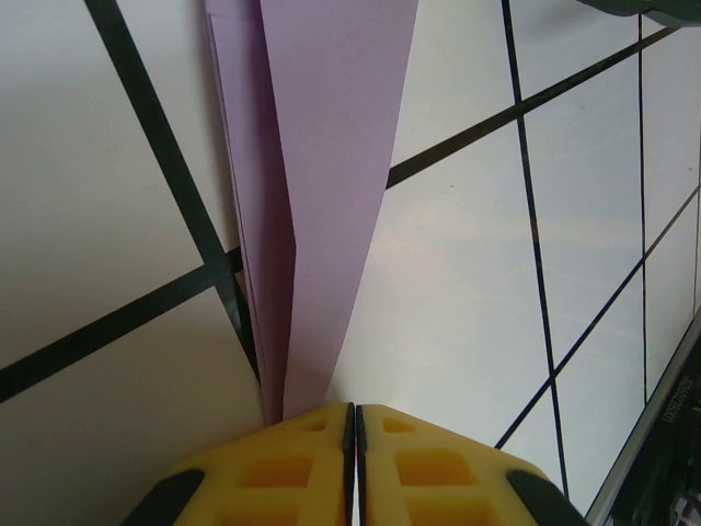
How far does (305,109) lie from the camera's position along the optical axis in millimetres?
78

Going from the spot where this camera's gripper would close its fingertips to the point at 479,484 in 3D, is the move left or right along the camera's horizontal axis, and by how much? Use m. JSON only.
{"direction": "right", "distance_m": 0.017}

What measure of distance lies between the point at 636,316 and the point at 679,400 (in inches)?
4.49

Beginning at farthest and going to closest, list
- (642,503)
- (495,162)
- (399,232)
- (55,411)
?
(642,503) > (495,162) > (399,232) > (55,411)

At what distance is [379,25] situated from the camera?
8.7 cm

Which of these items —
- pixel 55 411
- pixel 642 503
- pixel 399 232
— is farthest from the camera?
pixel 642 503

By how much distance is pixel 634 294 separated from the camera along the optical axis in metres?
0.216

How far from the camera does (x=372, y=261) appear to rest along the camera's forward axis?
96 millimetres

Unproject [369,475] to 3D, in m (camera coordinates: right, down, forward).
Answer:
(0.003, 0.030, 0.063)

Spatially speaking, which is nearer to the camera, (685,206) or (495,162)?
(495,162)

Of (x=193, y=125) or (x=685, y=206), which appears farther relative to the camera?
(x=685, y=206)

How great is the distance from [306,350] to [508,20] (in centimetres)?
10.3

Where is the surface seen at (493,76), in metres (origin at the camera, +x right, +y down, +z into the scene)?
(0.039, -0.051, 0.116)

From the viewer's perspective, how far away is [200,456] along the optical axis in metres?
0.069

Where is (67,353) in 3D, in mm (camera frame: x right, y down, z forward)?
(-40, 12, 60)

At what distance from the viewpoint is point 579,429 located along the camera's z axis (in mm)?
191

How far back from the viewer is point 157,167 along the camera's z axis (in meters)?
0.065

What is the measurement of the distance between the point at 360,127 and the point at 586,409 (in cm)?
17.6

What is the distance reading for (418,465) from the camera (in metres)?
0.071

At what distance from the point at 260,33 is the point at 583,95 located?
0.128m

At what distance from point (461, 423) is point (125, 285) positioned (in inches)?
4.03

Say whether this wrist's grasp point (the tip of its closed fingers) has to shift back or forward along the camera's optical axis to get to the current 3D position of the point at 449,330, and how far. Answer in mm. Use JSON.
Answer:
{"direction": "forward", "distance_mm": 24}

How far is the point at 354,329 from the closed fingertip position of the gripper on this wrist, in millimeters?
20

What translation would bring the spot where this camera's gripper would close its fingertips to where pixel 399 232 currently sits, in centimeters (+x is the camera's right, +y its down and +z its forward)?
(1.0, -4.2, 0.6)

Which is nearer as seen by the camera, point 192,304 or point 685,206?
point 192,304

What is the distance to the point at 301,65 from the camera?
0.252 feet

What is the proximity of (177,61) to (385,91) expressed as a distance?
4.3 centimetres
